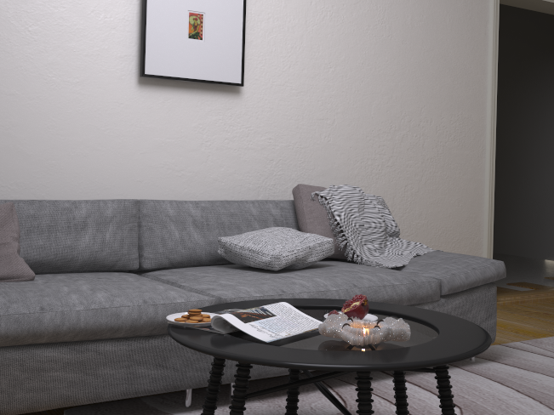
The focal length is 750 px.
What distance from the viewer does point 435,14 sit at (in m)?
4.80

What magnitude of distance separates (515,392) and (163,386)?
1.45 meters

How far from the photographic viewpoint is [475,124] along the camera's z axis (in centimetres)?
504

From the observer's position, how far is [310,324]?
7.30ft

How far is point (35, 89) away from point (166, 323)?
1.48 meters

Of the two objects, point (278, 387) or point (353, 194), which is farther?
point (353, 194)

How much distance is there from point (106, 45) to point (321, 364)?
240 cm

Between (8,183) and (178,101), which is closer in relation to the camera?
(8,183)

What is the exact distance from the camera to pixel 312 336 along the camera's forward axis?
7.02 ft

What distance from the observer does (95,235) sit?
3.31 metres

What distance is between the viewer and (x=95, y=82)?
12.0 ft

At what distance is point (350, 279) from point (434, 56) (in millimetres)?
2176

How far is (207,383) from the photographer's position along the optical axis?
9.12 feet

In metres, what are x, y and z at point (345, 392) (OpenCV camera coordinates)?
(0.27, 0.74, 3.07)

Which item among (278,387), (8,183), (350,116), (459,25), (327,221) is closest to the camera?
(278,387)

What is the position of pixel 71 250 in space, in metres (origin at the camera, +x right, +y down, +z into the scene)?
(-0.87, 0.18, 3.24)

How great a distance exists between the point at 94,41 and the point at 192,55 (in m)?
0.50

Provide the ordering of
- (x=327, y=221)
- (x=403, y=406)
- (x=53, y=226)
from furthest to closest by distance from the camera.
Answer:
(x=327, y=221), (x=53, y=226), (x=403, y=406)

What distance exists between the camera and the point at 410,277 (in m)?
3.34

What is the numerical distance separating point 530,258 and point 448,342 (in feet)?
22.2

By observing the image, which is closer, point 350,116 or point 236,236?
point 236,236

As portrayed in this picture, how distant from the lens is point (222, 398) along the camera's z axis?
116 inches

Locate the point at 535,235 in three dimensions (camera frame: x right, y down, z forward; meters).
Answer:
(2.91, 0.31, 8.45)
